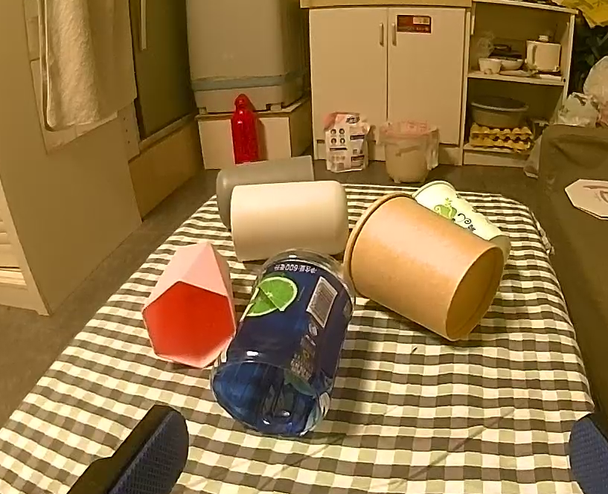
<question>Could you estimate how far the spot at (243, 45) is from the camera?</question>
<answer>approximately 6.3 feet</answer>
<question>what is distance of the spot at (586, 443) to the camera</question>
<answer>approximately 0.3 feet</answer>
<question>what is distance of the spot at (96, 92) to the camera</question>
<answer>approximately 4.4 feet</answer>
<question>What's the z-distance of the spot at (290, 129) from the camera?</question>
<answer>approximately 6.8 feet</answer>
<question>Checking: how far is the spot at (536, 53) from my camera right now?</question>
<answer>approximately 5.9 feet</answer>
